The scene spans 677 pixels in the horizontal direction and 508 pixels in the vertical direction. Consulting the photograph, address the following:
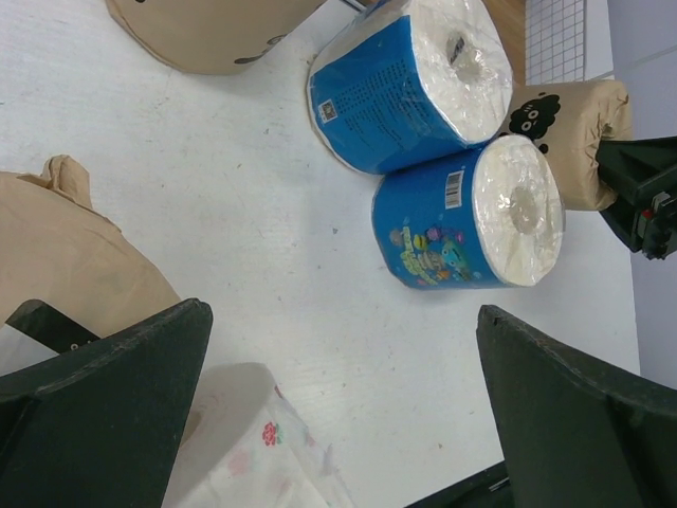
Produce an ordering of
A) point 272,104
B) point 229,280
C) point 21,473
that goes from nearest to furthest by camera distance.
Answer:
1. point 21,473
2. point 229,280
3. point 272,104

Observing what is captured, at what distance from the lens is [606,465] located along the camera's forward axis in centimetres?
7.0

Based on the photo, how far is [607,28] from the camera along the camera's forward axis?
71.2cm

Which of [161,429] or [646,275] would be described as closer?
[161,429]

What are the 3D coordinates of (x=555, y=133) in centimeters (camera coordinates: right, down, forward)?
(17.0, -9.4, 35.1)

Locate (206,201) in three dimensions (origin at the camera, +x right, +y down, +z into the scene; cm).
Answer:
(-8.2, -3.2, 28.8)

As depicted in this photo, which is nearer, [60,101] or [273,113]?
[60,101]

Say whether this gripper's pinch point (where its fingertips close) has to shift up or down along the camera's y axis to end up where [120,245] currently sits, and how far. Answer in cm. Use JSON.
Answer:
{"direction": "up", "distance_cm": 2.2}

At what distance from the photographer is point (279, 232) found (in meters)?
0.318

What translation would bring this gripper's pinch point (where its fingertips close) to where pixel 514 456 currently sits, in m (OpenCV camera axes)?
(0.043, 0.032, -0.038)

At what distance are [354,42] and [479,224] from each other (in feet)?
0.471

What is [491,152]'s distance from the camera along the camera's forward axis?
0.993ft

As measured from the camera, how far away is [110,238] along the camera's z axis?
0.544ft

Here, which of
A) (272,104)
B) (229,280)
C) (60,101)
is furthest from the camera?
(272,104)

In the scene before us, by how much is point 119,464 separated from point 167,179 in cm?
20.7

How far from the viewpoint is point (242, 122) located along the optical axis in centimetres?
30.8

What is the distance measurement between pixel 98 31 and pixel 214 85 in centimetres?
6.8

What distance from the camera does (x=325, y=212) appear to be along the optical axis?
343 millimetres

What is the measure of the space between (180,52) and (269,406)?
0.204 metres

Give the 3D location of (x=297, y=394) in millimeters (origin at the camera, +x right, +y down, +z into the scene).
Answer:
(-28, 96, 314)

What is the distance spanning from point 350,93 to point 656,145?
0.800 feet

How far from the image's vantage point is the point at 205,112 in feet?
0.962

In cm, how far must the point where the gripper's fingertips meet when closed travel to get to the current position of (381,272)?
22.4

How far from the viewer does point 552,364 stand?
91 millimetres

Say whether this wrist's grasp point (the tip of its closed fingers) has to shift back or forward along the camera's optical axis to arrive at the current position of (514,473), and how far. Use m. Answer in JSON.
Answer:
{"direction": "back", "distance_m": 0.038}

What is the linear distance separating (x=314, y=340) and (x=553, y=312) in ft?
1.126

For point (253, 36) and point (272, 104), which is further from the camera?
point (272, 104)
